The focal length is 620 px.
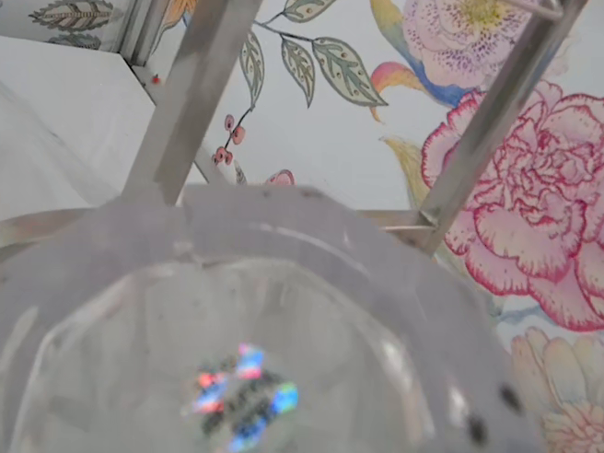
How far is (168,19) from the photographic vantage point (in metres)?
0.657

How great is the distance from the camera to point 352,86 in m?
0.490

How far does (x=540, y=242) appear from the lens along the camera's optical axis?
0.401 meters

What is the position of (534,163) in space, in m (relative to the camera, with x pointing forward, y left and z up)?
(0.401, -0.138, 0.040)

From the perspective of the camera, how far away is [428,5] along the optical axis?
44.0 centimetres

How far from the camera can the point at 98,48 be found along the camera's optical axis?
2.243 feet

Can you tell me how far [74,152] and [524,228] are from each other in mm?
322

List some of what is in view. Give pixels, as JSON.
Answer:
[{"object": "upside-down clear glass", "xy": [216, 445]}]

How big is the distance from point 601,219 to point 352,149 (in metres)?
0.177

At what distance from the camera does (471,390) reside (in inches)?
2.93

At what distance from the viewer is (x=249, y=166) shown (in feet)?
1.883

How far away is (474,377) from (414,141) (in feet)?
1.287

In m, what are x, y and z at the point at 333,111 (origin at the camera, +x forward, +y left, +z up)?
(0.503, -0.023, 0.090)

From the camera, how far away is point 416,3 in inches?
17.60
